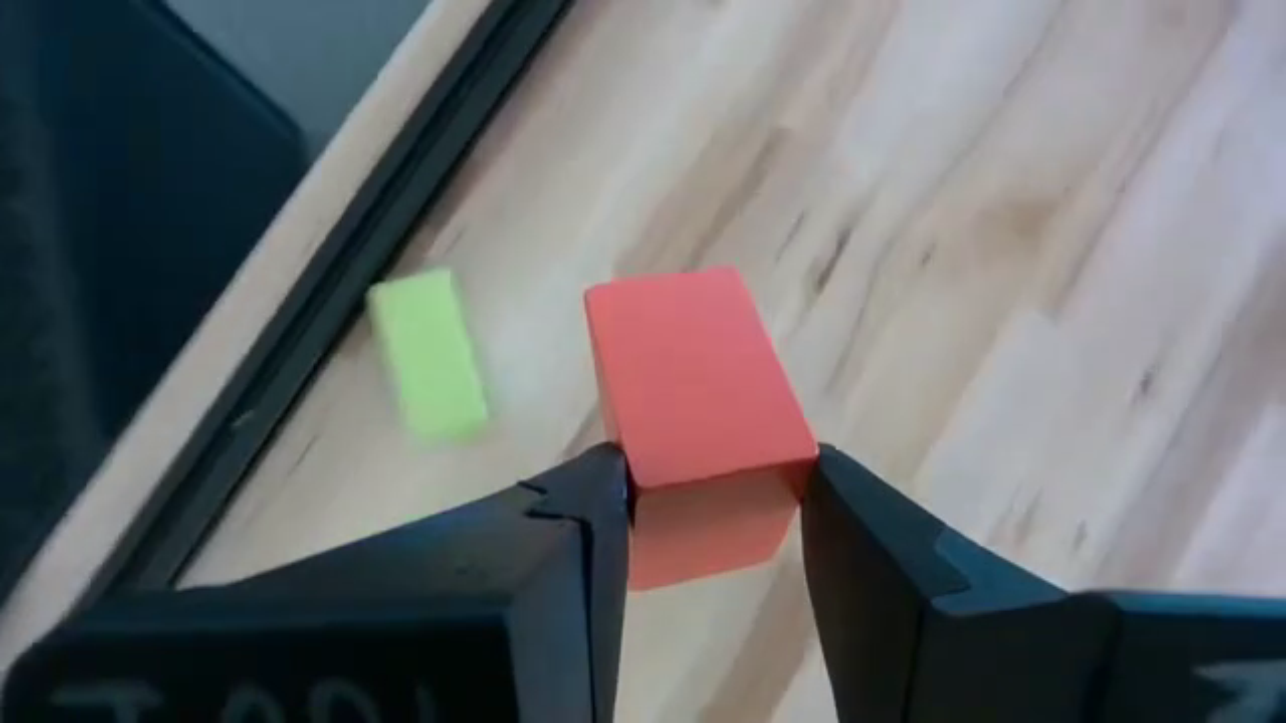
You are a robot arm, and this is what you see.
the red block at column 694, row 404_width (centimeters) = 3.1
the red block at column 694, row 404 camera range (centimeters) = 10.7
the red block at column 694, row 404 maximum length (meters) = 0.055
